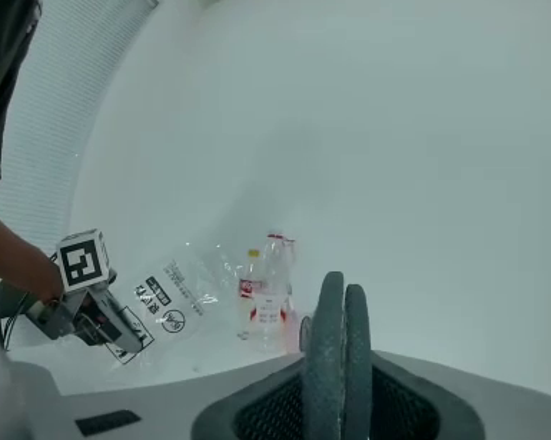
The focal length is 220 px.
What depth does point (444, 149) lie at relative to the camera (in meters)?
0.403

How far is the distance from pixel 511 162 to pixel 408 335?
49.6cm

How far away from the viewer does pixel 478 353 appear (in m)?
0.282

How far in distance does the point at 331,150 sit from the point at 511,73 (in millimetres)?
592

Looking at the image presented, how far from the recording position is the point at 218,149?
0.778 m

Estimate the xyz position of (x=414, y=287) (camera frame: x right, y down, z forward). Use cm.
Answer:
(30.1, 15.0, 39.3)

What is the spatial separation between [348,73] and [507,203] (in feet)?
1.887

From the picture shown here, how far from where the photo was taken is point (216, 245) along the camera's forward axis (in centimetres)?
70.5

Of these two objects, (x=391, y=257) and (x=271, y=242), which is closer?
(x=391, y=257)

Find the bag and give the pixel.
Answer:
(173, 299)

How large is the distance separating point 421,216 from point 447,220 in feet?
0.200

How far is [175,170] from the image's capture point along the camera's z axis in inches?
34.86

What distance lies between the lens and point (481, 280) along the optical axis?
0.313m

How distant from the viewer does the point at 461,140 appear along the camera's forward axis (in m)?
0.382

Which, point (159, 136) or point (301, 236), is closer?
point (301, 236)

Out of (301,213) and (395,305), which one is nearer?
(395,305)

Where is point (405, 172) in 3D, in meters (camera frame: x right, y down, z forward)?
(0.299, -0.123, 0.445)

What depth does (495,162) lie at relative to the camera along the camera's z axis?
0.330 m
